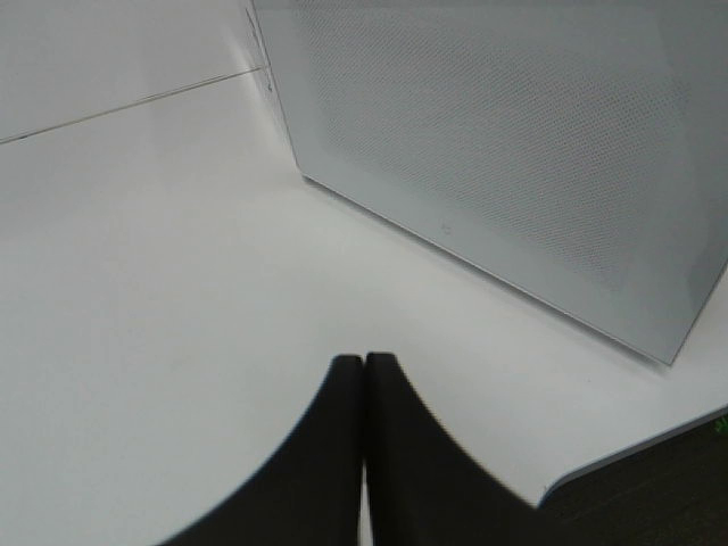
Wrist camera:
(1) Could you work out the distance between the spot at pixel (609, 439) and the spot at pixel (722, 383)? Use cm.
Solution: 8.5
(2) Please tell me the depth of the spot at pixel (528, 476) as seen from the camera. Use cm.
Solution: 33.8
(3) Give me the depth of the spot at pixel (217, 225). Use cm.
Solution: 51.7
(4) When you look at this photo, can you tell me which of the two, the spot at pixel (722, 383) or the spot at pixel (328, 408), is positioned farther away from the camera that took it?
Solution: spot at pixel (722, 383)
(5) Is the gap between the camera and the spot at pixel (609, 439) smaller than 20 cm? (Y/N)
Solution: N
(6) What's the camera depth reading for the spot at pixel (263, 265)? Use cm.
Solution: 47.7
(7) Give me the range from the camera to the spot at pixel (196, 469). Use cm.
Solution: 36.8
